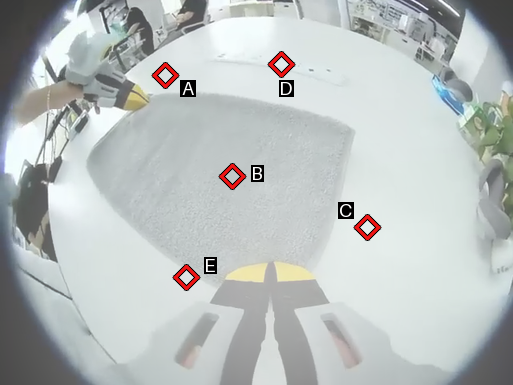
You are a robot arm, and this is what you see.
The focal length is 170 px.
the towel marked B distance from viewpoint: 141 mm.
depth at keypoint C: 130 mm.
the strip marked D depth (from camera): 243 mm.
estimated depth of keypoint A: 272 mm.
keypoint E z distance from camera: 116 mm.
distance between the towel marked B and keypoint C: 128 mm.
